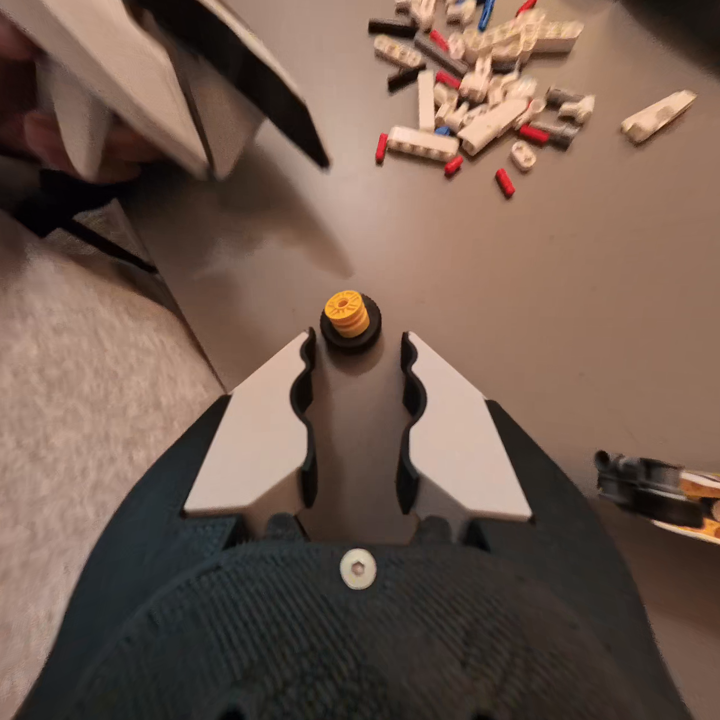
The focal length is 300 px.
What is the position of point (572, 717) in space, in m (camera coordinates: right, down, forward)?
(0.026, 0.043, 0.037)

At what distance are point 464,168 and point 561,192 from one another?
0.053 metres

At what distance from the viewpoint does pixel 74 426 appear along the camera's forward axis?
0.423ft

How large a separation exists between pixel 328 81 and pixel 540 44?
0.122m

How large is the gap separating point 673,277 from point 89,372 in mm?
282

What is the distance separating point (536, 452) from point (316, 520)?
110mm

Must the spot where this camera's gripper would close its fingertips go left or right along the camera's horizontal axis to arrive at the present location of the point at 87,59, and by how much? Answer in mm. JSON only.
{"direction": "left", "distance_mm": 69}

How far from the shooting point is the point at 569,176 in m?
0.163

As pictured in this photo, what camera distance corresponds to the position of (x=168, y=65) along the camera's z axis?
8.1cm

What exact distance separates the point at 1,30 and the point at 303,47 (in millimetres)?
153

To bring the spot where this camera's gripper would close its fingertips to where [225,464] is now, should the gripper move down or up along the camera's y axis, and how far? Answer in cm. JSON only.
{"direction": "down", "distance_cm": 3.9}

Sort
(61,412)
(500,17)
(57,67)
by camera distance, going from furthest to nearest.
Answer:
(500,17)
(61,412)
(57,67)

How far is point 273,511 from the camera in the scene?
6.6cm

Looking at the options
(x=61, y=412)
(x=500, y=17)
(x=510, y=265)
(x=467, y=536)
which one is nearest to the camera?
(x=467, y=536)

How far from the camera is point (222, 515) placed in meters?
0.062

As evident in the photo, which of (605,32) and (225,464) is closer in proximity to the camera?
(225,464)

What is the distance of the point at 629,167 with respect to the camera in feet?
0.527

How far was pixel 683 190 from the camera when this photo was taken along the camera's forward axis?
156 millimetres

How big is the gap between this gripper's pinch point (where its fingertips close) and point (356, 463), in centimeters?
6.5

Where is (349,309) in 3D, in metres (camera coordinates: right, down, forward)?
(-0.005, -0.022, 0.134)

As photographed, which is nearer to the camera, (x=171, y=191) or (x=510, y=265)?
(x=510, y=265)

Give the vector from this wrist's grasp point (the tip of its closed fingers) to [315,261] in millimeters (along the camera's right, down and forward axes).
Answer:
(-25, -40, 14)

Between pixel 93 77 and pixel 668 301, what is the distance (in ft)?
0.776

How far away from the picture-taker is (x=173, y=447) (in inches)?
2.97

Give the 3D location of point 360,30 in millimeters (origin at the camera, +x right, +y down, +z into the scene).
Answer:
(0, -204, 187)

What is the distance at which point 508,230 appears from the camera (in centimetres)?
16.1
